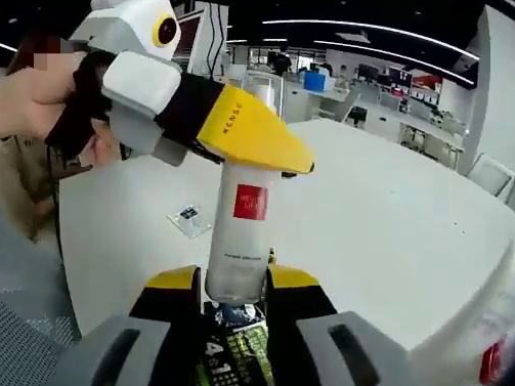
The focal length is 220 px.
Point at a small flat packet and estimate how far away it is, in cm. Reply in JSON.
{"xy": [189, 219], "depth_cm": 31.0}
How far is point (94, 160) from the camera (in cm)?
13.8
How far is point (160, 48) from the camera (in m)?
0.13
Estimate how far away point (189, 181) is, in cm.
40.9
